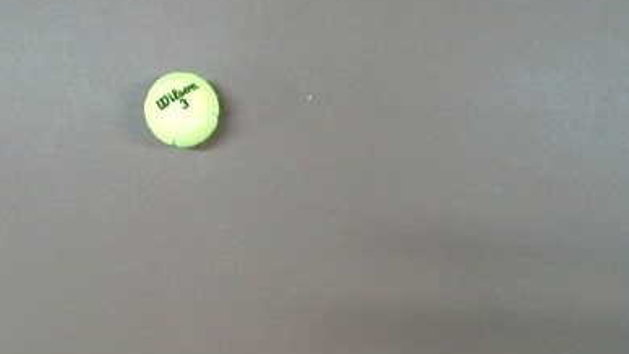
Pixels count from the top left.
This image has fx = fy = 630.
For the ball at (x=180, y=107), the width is 6.6 centimetres.
